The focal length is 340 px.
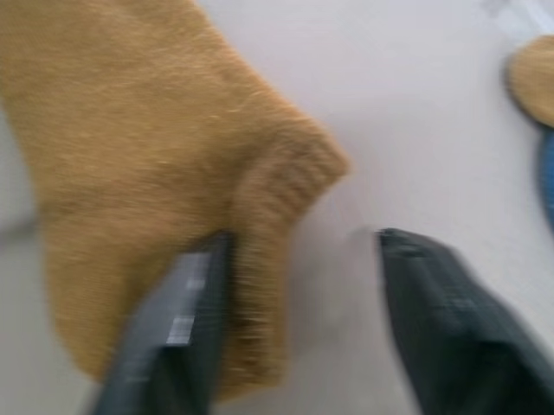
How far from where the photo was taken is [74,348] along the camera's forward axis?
82 millimetres

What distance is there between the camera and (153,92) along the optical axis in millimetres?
110

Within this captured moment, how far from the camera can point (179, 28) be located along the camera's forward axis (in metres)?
0.122

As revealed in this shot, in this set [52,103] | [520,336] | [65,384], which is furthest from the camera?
[52,103]

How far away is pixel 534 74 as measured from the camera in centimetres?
17.4

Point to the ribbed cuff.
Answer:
(286, 191)

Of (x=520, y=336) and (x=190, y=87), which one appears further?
(x=190, y=87)

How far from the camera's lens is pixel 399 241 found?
0.289 feet

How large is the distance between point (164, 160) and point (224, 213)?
24 mm

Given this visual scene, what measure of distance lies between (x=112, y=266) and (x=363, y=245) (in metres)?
0.077

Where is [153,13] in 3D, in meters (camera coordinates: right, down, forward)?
(-0.044, -0.072, 0.125)

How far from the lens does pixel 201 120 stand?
0.106 meters

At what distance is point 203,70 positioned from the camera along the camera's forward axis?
114 millimetres

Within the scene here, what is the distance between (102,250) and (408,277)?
0.250ft

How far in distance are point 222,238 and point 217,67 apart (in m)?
0.061

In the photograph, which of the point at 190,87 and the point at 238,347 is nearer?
the point at 238,347

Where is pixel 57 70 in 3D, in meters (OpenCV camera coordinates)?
(-0.070, -0.045, 0.110)

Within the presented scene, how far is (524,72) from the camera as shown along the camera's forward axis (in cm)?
17.8
